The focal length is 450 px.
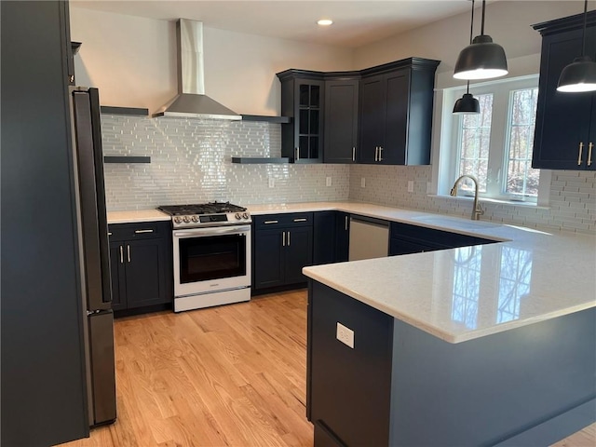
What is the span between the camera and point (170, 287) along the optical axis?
4113mm

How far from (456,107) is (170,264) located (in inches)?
110

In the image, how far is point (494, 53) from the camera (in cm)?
208

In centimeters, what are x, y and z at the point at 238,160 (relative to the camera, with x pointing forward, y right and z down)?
(468, -62, -66)

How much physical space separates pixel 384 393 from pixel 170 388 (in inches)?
62.9

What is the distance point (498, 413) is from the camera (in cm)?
207

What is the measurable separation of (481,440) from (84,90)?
247cm

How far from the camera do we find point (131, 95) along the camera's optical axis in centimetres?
431

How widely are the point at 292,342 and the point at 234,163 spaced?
85.7 inches

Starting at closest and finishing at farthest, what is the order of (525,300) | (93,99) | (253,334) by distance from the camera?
1. (525,300)
2. (93,99)
3. (253,334)

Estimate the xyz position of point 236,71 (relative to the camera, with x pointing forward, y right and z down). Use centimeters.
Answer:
(478, -66, -163)

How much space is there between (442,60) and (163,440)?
394 centimetres

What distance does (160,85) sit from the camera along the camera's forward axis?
4426 millimetres

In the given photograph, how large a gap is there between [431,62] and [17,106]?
3.63 m

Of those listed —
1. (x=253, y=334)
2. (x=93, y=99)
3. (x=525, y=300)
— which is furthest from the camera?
(x=253, y=334)

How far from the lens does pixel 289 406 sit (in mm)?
2623

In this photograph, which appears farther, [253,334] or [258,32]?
[258,32]

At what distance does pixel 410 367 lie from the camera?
68.7 inches

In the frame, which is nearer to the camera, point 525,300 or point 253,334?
point 525,300

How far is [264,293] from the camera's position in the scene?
15.5 feet

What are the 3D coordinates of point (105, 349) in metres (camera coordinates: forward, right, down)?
(2.34, -1.01, 0.66)

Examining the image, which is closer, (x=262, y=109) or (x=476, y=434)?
(x=476, y=434)

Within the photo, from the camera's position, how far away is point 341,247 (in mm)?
4887
